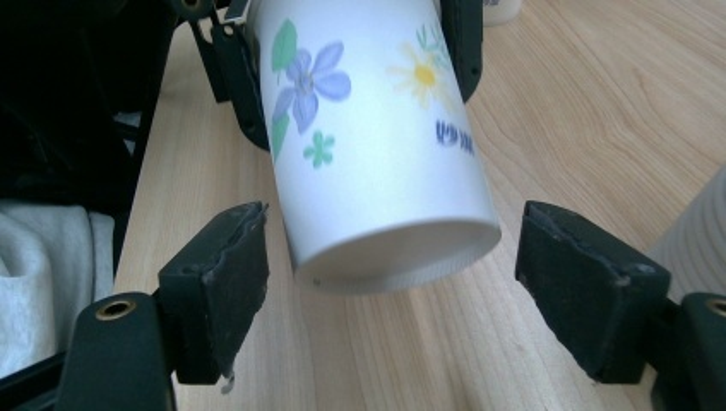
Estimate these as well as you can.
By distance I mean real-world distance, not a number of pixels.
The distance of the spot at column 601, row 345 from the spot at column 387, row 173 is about 5.3 cm.
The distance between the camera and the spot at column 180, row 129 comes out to 30.1 cm.
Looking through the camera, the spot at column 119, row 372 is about 5.1 cm away.
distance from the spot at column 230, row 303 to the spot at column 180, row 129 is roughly 27.0 cm
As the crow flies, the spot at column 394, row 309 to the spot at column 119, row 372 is 14.1 cm.
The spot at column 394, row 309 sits 18.0 cm from the camera.
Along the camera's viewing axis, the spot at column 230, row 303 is 7.4 cm out.
